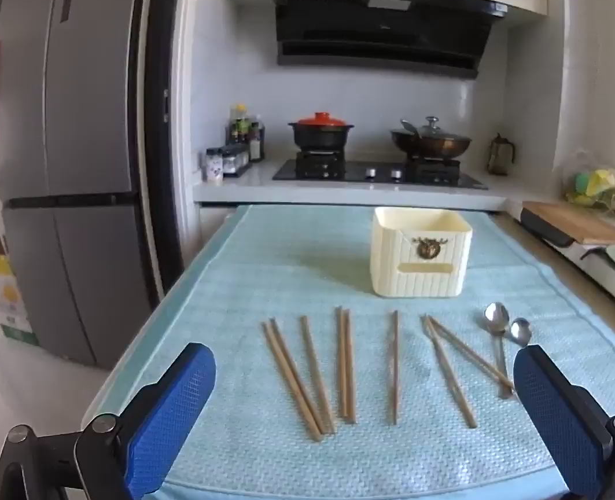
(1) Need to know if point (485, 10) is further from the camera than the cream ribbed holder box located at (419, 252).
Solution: Yes.
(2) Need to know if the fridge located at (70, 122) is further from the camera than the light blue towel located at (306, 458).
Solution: Yes.
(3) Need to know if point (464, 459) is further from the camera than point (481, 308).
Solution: No.
